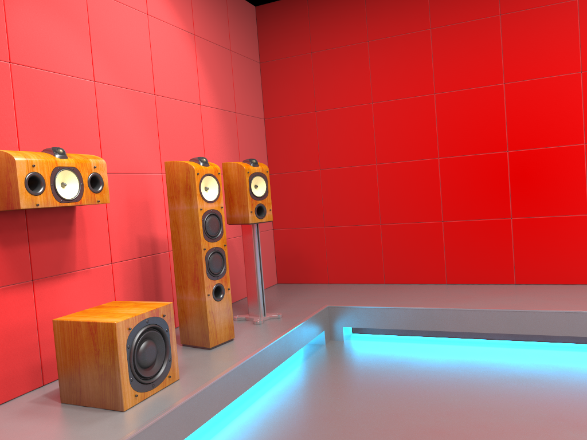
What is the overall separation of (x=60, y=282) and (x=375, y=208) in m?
2.54

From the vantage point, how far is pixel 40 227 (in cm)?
241

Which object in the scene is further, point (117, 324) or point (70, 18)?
point (70, 18)

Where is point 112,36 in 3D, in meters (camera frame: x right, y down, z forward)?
(-1.03, -1.04, 2.90)

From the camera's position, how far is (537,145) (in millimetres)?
3694

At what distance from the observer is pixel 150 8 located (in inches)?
127

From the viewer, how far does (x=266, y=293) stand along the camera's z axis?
4231 millimetres

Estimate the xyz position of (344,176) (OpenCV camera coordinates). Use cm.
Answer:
(43, -37, 431)

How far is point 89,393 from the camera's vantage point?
2077 millimetres

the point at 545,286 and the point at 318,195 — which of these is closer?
the point at 545,286

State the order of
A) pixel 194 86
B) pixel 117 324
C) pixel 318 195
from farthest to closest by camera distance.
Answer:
pixel 318 195
pixel 194 86
pixel 117 324

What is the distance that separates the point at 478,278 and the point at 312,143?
176 cm

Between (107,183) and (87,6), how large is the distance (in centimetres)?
103

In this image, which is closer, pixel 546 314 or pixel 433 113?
pixel 546 314

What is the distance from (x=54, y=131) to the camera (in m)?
2.51

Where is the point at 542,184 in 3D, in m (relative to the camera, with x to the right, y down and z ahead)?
(1.81, -0.26, 3.70)

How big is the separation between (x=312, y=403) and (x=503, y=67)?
2.78 meters

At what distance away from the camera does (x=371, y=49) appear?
413cm

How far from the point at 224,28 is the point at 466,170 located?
2.20 m

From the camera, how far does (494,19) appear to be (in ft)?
12.3

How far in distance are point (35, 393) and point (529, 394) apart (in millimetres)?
2322

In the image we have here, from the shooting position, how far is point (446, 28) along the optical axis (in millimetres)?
3885

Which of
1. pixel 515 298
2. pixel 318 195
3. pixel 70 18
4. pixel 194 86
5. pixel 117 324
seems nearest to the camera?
pixel 117 324
